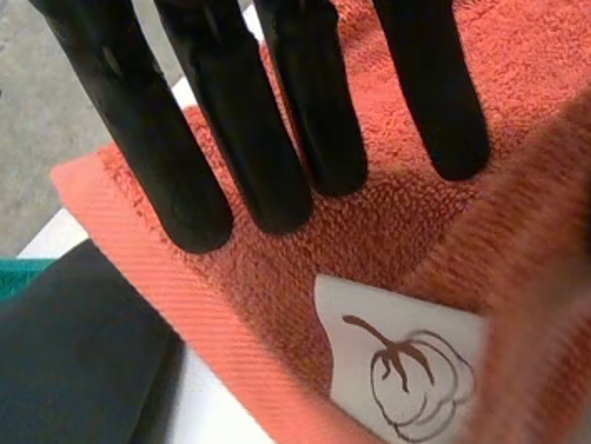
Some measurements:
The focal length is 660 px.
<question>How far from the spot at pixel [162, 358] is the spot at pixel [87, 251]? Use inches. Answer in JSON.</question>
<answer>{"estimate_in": 2.0}</answer>
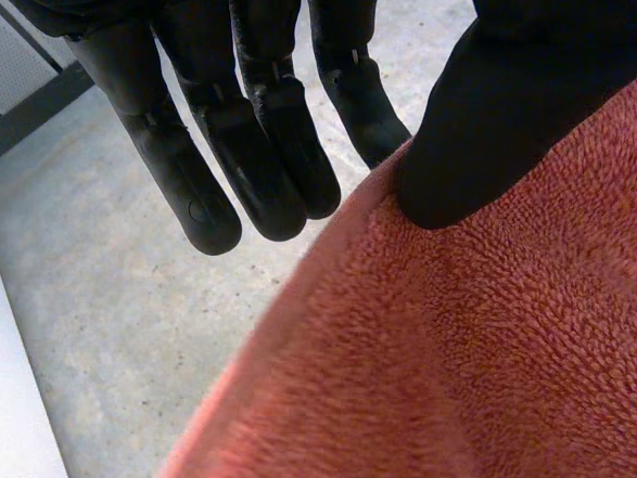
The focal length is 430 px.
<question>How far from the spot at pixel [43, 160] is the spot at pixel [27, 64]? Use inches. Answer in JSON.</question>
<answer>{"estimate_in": 10.2}</answer>
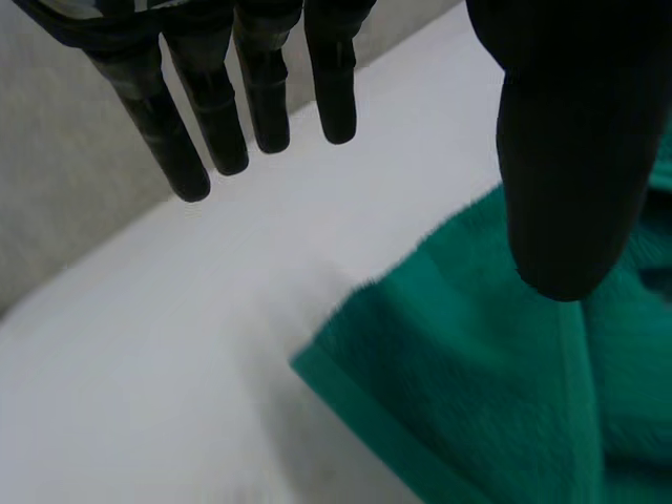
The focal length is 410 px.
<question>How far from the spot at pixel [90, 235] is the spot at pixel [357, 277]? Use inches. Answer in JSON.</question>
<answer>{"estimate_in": 21.3}</answer>
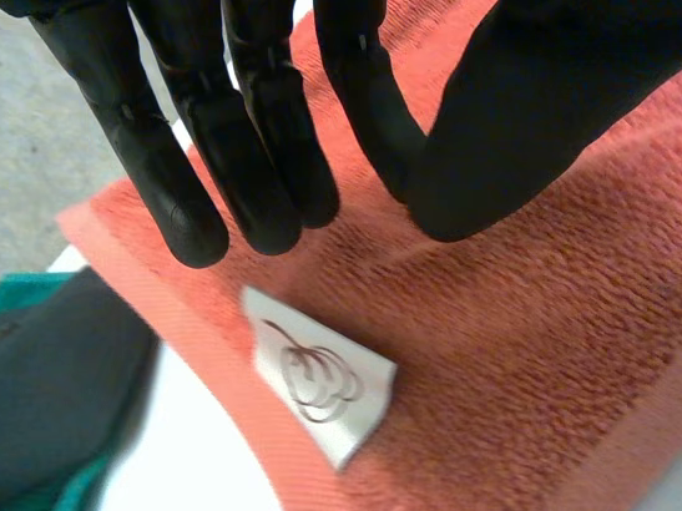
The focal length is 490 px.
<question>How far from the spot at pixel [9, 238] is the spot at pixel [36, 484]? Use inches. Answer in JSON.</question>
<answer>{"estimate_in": 19.9}</answer>
